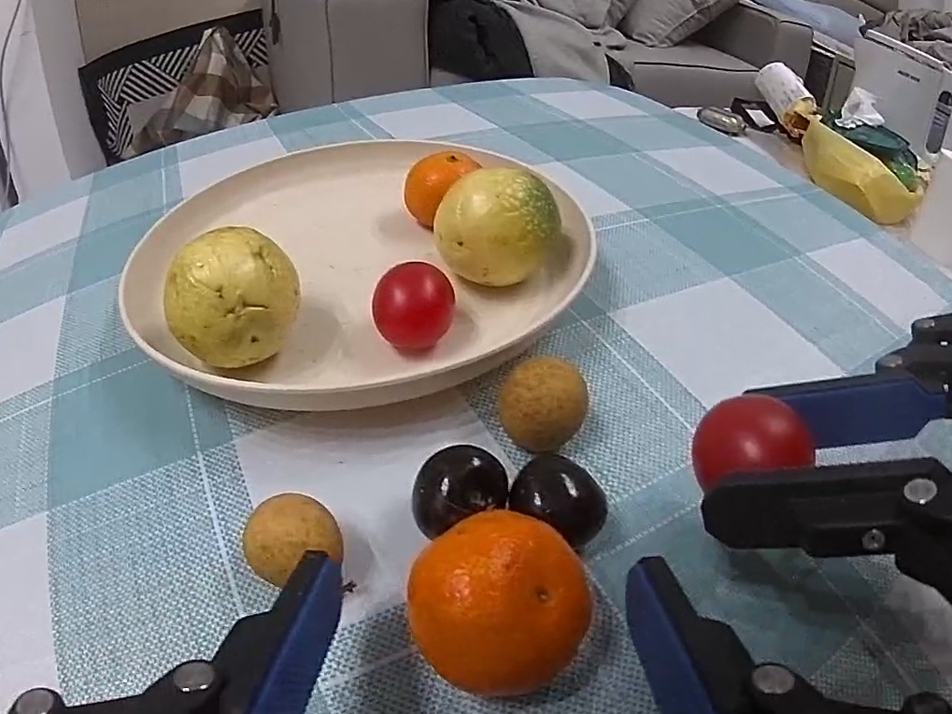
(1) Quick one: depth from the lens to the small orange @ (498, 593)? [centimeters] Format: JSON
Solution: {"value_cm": 10.8}
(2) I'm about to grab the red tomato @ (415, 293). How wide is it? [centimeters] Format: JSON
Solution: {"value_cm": 2.9}
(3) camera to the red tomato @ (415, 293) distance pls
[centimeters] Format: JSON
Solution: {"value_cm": 18.6}
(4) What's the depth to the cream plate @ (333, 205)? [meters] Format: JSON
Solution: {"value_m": 0.276}
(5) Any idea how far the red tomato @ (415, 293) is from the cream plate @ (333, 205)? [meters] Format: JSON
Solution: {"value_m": 0.125}
